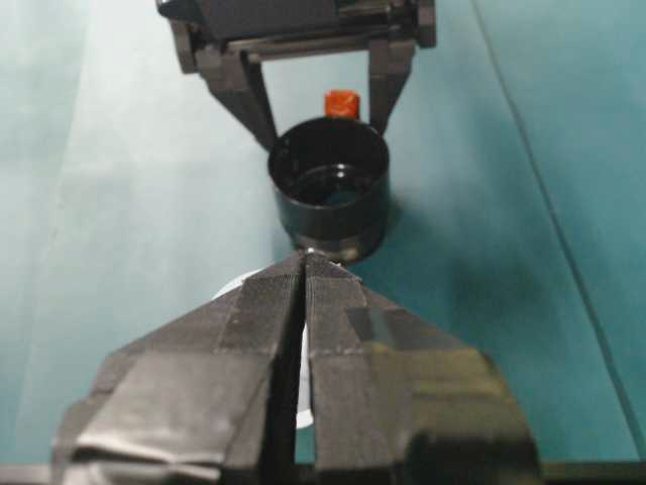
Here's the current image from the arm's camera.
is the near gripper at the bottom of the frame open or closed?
The near gripper is closed, or very nearly so.
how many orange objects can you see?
There is one orange object.
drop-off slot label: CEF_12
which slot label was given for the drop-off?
CEF_12
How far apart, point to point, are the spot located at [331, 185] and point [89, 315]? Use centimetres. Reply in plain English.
The distance separating the spot located at [331, 185] and point [89, 315] is roughly 17.9 cm.
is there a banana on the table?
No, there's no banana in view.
